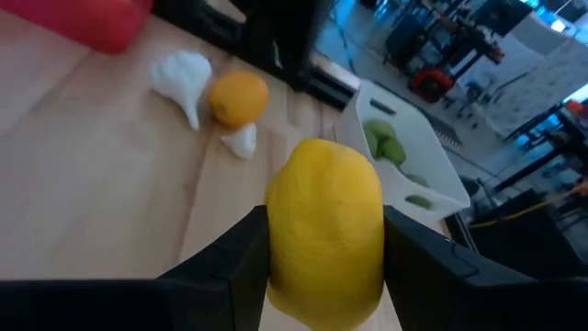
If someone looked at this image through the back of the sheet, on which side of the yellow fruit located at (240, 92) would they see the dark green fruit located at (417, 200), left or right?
Left.
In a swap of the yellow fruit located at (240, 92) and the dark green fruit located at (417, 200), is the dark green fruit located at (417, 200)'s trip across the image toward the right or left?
Left.
